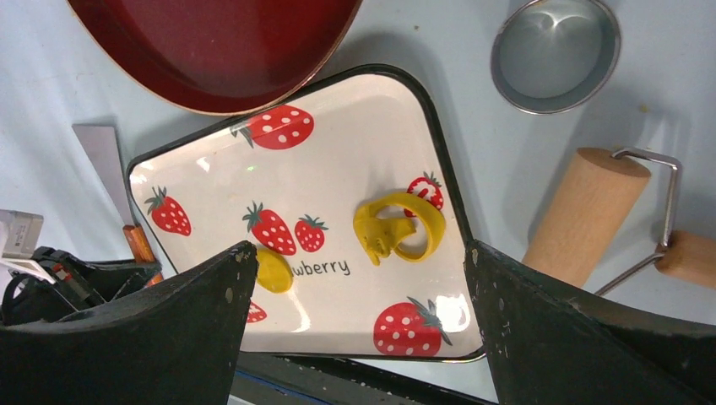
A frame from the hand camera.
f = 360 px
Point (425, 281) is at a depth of 12.5 inches.
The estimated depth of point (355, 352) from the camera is 15.3 inches.
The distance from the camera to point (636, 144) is 8.5 inches.
